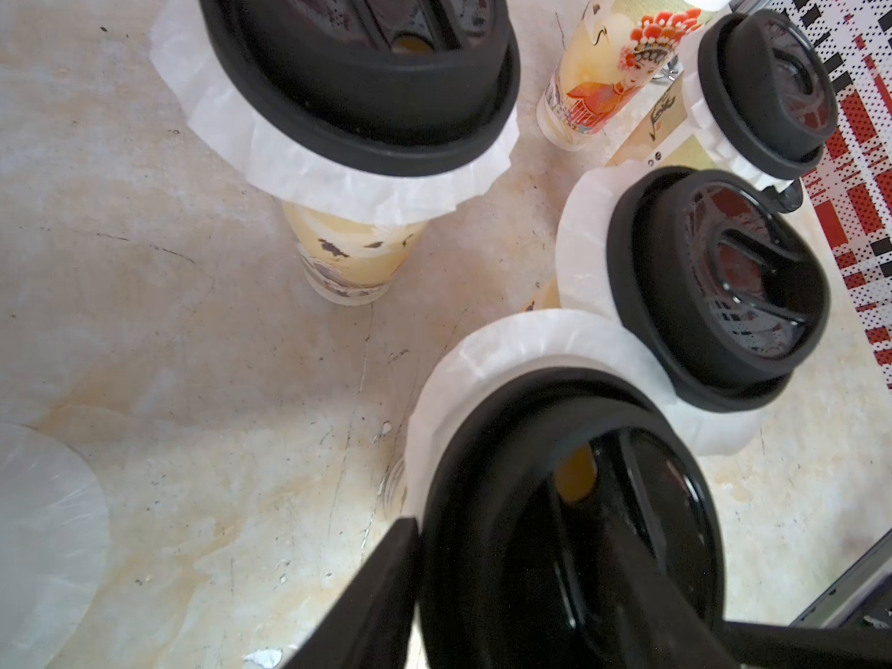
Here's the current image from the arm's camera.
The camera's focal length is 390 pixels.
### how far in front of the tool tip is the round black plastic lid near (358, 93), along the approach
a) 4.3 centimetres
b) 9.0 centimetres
a

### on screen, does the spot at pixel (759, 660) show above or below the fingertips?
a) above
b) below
b

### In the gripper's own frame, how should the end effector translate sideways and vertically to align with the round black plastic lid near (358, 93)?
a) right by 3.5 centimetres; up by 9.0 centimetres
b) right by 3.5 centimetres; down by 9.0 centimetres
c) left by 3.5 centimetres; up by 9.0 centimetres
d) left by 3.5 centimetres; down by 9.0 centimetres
c

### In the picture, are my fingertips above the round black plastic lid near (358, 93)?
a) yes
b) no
b

